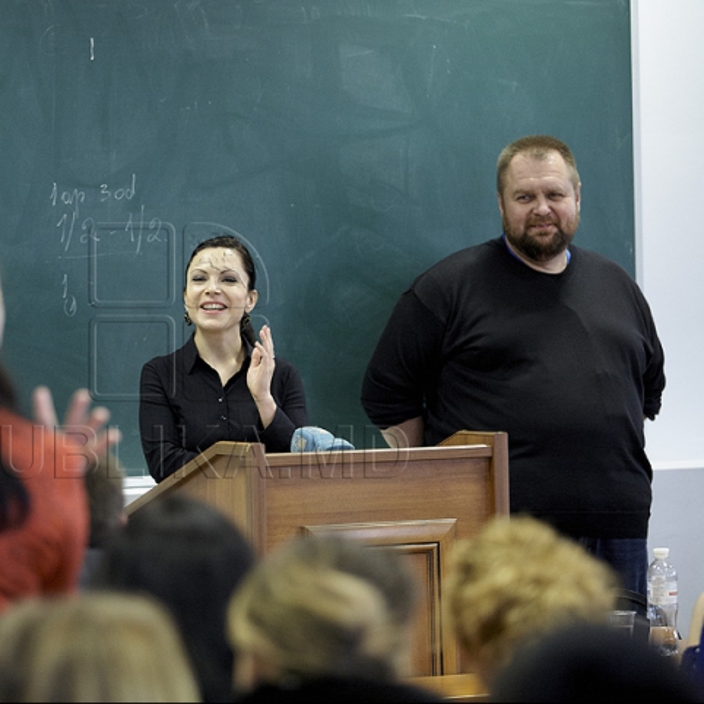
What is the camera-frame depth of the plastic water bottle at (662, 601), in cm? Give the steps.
Edge pixels: (662, 547), (664, 654)
Actual span across the view ≈ 41.5 cm
Span in pixels = √((664 - 662)² + (654 - 547)²) = 107 px
Focal length ≈ 2350 px
Depth = focal length × actual span / span in pixels = 2350 × 41.5 / 107 = 911.4 cm
